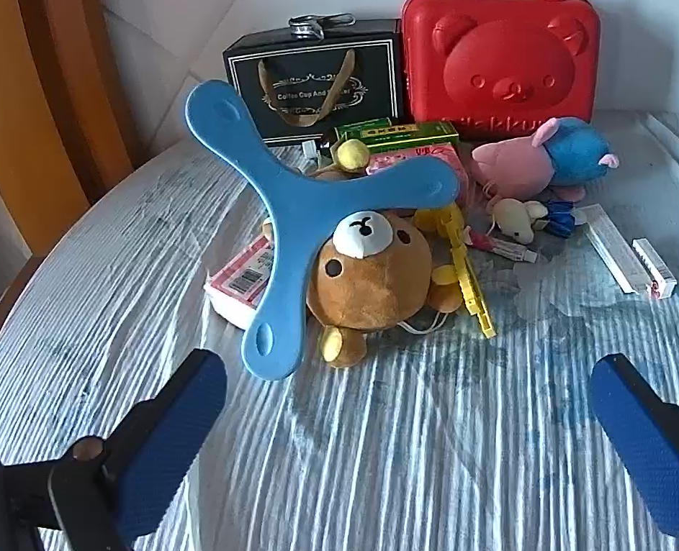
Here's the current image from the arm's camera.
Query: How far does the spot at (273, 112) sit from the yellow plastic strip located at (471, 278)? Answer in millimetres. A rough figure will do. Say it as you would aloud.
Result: Four hundred fifty-seven millimetres.
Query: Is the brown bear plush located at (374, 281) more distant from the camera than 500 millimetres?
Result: No.
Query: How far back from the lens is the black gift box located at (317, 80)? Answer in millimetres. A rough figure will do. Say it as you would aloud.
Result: Six hundred thirty-four millimetres.
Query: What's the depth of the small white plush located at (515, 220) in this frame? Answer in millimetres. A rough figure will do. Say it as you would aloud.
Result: Four hundred fifty-two millimetres.
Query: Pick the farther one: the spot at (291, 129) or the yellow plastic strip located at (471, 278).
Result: The spot at (291, 129).
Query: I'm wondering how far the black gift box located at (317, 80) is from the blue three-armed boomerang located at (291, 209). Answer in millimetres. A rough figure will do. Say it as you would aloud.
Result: Three hundred fifty-seven millimetres.
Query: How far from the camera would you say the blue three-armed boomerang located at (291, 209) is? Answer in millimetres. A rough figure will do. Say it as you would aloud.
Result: Three hundred seventy-two millimetres.
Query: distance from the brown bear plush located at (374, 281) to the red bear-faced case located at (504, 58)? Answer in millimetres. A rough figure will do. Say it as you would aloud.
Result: Three hundred eighty-six millimetres.
